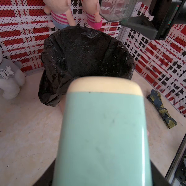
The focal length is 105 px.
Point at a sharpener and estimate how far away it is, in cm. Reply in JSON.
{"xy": [103, 129], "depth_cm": 5.7}
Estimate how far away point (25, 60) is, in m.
0.52
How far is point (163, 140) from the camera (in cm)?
51.7
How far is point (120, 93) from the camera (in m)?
0.07
